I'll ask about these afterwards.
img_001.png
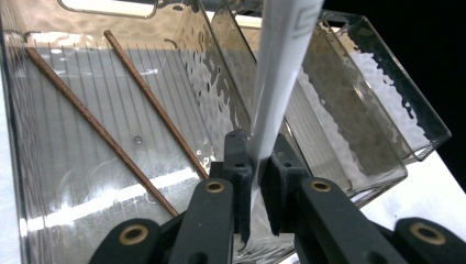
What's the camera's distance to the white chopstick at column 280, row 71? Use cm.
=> 5.7 cm.
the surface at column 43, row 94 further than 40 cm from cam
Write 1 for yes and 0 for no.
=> 0
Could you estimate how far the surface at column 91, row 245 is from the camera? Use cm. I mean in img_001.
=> 17.4 cm.
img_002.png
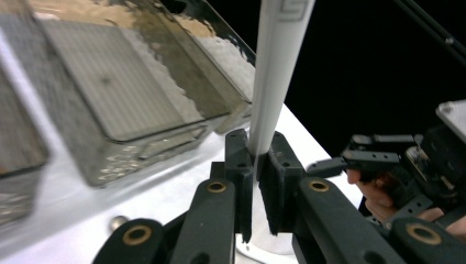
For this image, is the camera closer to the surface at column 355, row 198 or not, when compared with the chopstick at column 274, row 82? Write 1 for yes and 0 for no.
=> 0
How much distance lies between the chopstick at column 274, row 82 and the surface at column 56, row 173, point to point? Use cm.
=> 22.6 cm.
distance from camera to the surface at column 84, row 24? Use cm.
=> 34.0 cm.
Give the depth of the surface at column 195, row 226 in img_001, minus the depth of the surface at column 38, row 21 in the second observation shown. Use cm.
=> -14.7 cm.
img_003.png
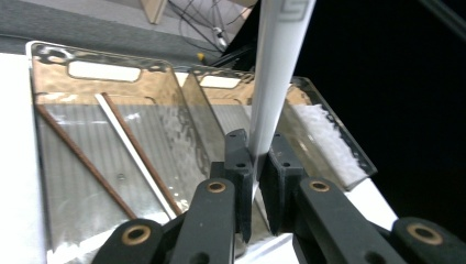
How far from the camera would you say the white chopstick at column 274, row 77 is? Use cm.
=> 6.1 cm.
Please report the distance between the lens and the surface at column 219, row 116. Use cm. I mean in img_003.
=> 43.6 cm.
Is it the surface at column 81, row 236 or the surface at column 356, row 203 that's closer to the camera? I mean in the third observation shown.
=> The surface at column 81, row 236.
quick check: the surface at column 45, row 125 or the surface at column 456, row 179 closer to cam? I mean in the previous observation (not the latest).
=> The surface at column 456, row 179.
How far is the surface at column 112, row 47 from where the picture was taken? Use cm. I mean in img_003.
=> 130.6 cm.
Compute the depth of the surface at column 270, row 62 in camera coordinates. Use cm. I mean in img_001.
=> 5.6 cm.
